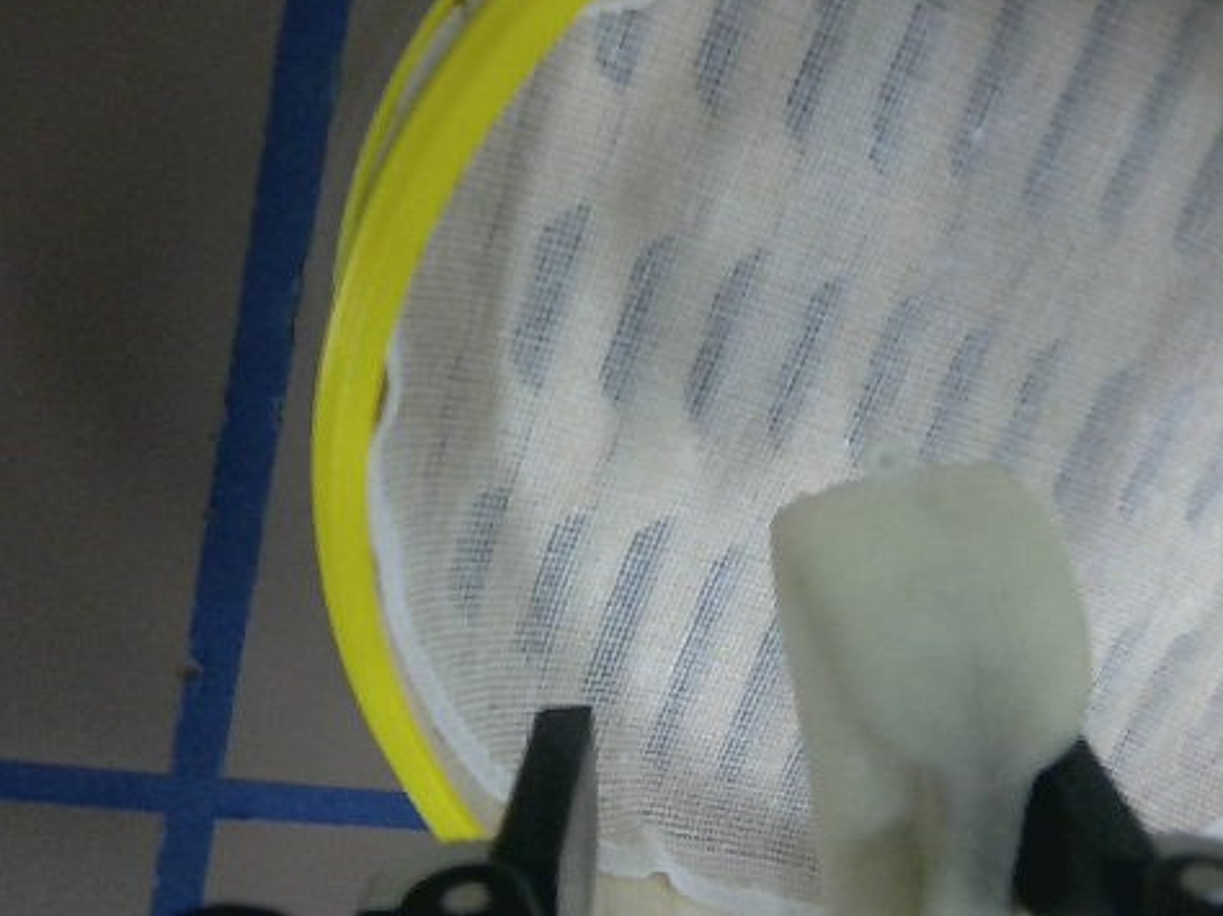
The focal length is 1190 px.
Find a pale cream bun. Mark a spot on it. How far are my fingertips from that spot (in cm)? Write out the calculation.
Where the fingertips would meet: pixel (798, 770), depth ≈ 16.0 cm
Pale cream bun: pixel (932, 659), depth ≈ 14.3 cm
Ahead = object depth - fingertip depth = 14.3 - 16.0 = -1.7 cm
Right of the fingertips ≈ 1.5 cm
Down from the fingertips ≈ -2.0 cm
Distance = √(ahead² + right² + down²) = √((-1.7)² + 1.5² + (-2.0)²) = 3.0 cm
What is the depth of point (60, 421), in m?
0.20
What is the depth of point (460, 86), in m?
0.14
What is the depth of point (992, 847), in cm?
14.2
